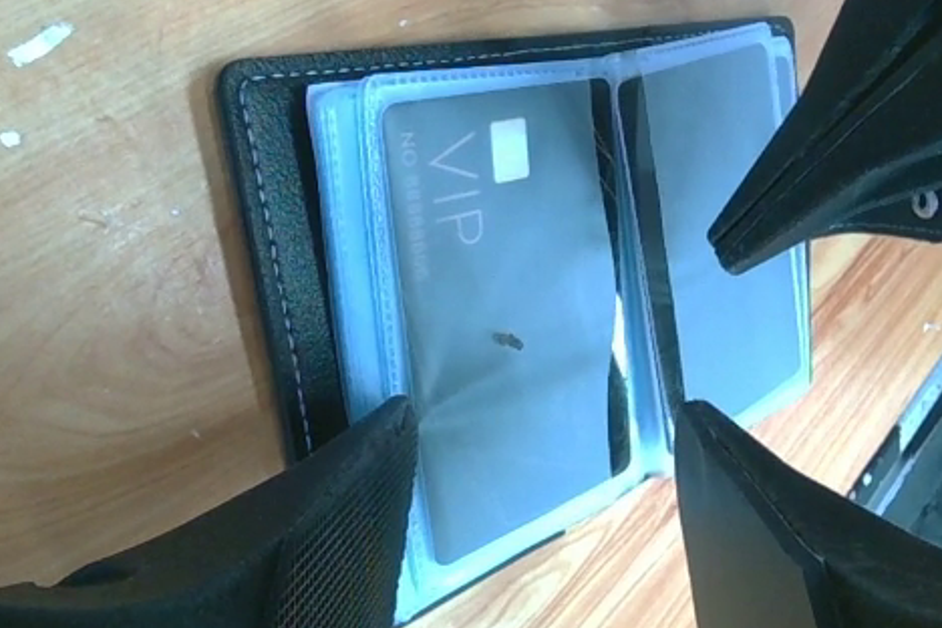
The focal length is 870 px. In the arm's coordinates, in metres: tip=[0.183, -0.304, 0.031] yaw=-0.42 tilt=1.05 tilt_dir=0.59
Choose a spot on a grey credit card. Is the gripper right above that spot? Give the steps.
Grey credit card: pixel (500, 224)
Where the gripper would land: (479, 400)
Error right in the image ≈ 0.003 m
Error up in the image ≈ 0.033 m
Image right, in the arm's axes = (cos(yaw), sin(yaw)) = (cos(-0.42), sin(-0.42)) = (0.913, -0.408)
Image up, in the arm's axes = (-sin(yaw), cos(yaw)) = (0.408, 0.913)
Move = error right * image right + error up * image up = 0.003 * (0.913, -0.408) + 0.033 * (0.408, 0.913) = (0.016, 0.029) m
Target = tip + move = (0.183, -0.304) + (0.016, 0.029) = (0.199, -0.275) m
Length of the move = sqrt(0.016^2 + 0.029^2) = 0.033 m
Lined up (within 0.02 m)? 0.033 >= 0.02, so no
